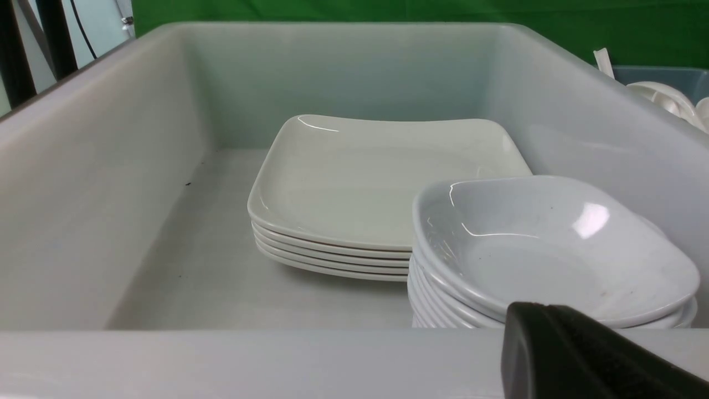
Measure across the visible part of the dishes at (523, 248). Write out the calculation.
Actual size ~ 13.0 cm
Edges: (415, 243), (687, 256)
Size in pixels = sqrt((687 - 415)**2 + (256 - 243)**2) = 272 px
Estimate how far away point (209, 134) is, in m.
0.584
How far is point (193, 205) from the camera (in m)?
0.484
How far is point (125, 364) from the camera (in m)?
0.127
